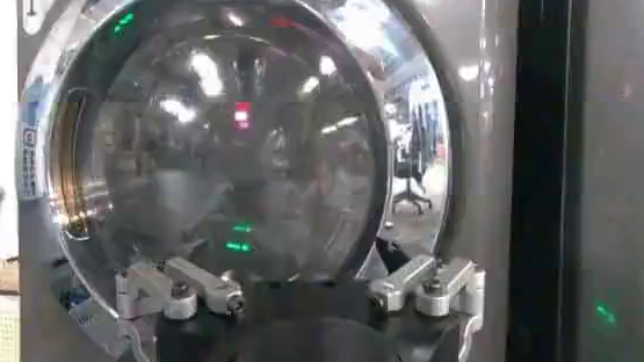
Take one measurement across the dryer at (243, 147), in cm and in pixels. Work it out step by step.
Real size ≈ 62.9 cm
Opposite edges: (19, 147), (511, 147)
Size in pixels = 511 - 19 = 492 px
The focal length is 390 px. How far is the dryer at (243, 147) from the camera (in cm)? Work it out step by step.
Distance = focal length * real size / size in pixels = 390 * 62.9 / 492 = 49.9 cm
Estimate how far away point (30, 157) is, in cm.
50.8
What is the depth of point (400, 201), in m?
0.447
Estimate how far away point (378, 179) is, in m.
0.460
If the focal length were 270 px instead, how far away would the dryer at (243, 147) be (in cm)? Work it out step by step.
Distance = focal length * real size / size in pixels = 270 * 62.9 / 492 = 34.5 cm
